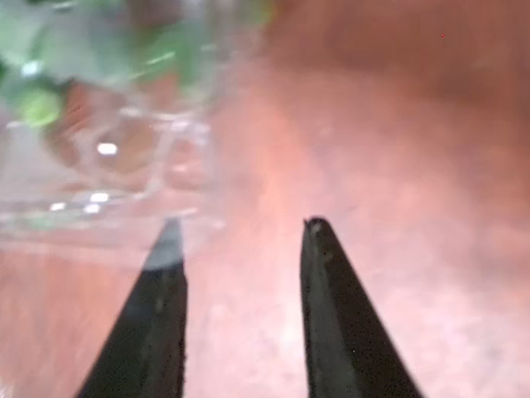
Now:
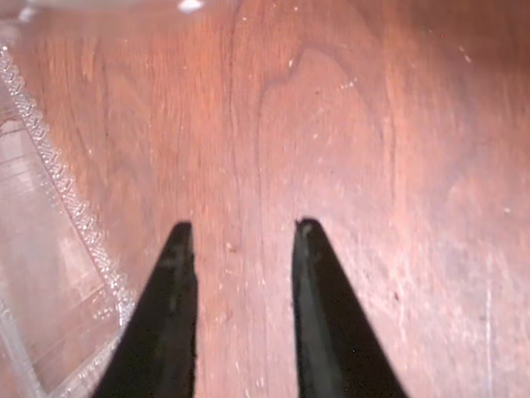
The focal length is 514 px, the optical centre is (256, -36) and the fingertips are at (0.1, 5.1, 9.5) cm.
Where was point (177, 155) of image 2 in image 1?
[66, 261]
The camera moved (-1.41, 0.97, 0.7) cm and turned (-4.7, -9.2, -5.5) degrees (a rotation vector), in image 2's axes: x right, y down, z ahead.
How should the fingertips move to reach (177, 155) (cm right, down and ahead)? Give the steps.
In image 1: (66, 261)
Lens distortion: small
Corrected for the turn = (66, 261) rotated by (4.7, 9.2, 5.5) degrees = (138, 181)
Shift in x = 138 - 177 = -39 px
Pixels from centre = 138 - 256 = -118 px
Depth = (focal length * move right - pixels from centre * move ahead) / shift = (514 * (-1.41) - (-118) * 0.7) / (-39) = (-724.74 - (-82.6)) / (-39) = -642.14 / (-39) = 16.5 cm
Right of the camera ≈ -2.6 cm
Down from the camera ≈ 5.7 cm
Offset = (right, down, depth) - fingertips = (-2.6, 5.7, 16.5) - (0.1, 5.1, 9.5) = (-2.7, 0.6, 7.0) cm
Would the fingertips close on that exact spot? no
